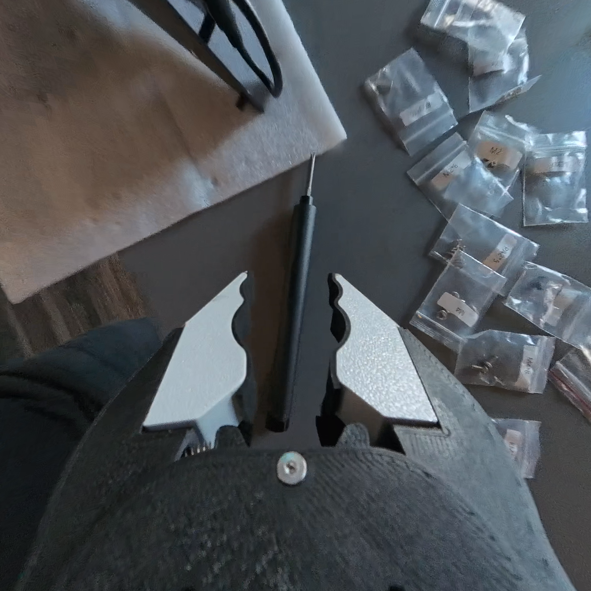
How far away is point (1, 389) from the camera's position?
0.669ft

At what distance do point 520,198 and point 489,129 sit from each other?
2.08 inches

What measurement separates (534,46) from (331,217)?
0.609ft

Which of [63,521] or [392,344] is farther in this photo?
[392,344]

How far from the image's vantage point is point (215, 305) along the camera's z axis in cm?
10.5

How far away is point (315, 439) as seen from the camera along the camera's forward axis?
18.0cm

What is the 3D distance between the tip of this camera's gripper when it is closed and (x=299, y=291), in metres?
0.018

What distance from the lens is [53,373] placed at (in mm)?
239

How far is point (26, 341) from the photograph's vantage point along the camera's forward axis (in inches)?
49.48

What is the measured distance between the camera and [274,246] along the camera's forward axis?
181mm

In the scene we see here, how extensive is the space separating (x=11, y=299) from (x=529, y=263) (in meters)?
0.379

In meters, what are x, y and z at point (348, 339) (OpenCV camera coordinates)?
(0.019, 0.016, 0.087)

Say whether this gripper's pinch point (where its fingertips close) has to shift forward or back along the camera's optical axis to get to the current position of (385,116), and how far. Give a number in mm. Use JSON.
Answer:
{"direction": "forward", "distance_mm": 25}

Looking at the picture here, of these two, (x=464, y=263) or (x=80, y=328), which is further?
(x=80, y=328)

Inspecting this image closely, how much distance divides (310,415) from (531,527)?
145 millimetres

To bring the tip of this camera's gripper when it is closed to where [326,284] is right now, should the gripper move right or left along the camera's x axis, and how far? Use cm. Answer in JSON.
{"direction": "right", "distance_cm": 2.4}

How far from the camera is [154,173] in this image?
0.182 m

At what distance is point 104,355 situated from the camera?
29.3 cm

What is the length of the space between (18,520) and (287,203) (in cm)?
25.9

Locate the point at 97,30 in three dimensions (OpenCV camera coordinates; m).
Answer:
(-0.145, -0.194, 0.182)

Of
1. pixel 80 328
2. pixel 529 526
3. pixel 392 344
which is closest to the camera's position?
pixel 529 526

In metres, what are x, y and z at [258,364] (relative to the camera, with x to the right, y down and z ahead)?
(-0.027, 0.050, 0.181)

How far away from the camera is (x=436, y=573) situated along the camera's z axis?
0.125 ft

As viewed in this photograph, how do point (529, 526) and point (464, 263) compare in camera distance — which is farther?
point (464, 263)

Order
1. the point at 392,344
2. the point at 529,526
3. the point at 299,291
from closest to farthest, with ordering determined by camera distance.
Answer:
the point at 529,526 → the point at 392,344 → the point at 299,291

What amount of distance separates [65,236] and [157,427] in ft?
0.649

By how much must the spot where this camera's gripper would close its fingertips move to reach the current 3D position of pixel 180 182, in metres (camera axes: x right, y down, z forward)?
(-0.082, -0.070, 0.028)
